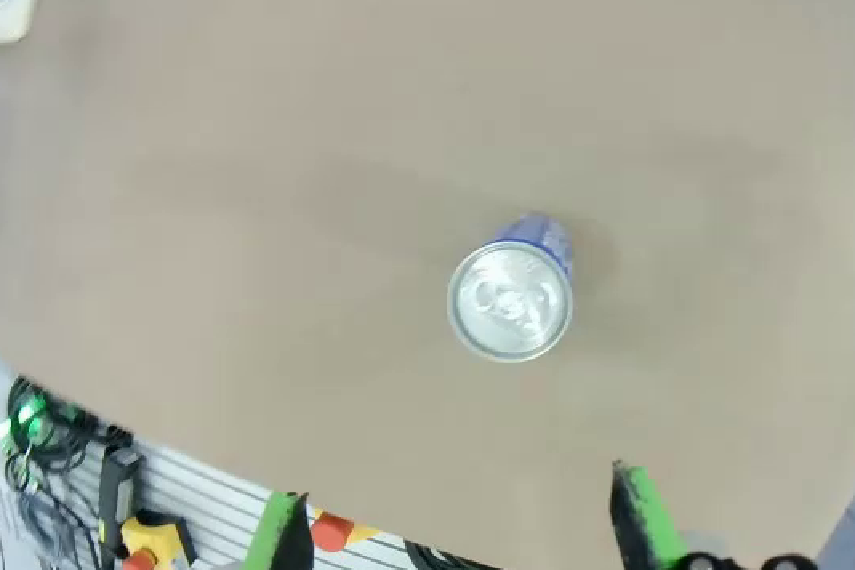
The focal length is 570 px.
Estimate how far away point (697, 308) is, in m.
0.357
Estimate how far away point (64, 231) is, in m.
0.424
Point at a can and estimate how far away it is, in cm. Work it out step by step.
Pixel: (509, 292)
Opposite edges: (449, 287), (570, 287)
Span in pixels = 570 - 449 = 121 px
True span ≈ 5.1 cm
Depth = focal length * true span / span in pixels = 570 * 5.1 / 121 = 24.0 cm
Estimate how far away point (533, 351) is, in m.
0.242
